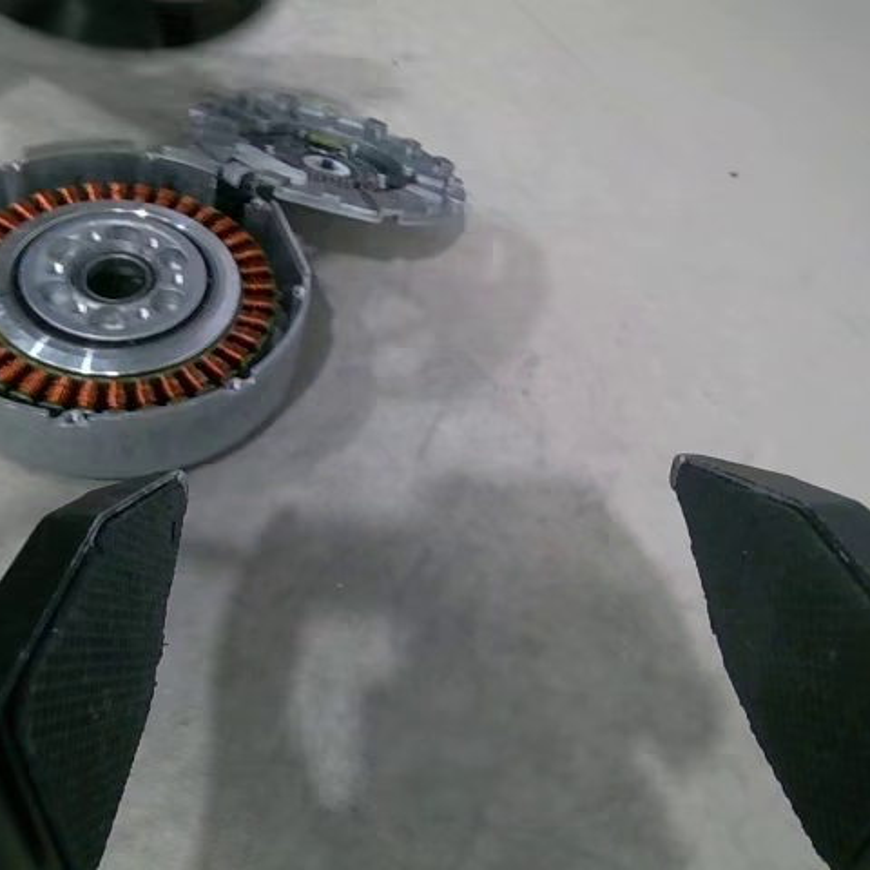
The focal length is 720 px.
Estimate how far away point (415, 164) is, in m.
0.248
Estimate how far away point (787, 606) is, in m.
0.075
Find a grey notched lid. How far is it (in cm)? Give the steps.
Position in the image: (327, 162)
Edges: (192, 119), (465, 200)
Size in the image = √((465 - 192)² + (200 - 119)²) = 285 px
True size ≈ 9.2 cm
Distance from the camera = focal length × true size / size in the image = 720 × 9.2 / 285 = 23.2 cm
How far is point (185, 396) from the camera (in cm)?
16.2
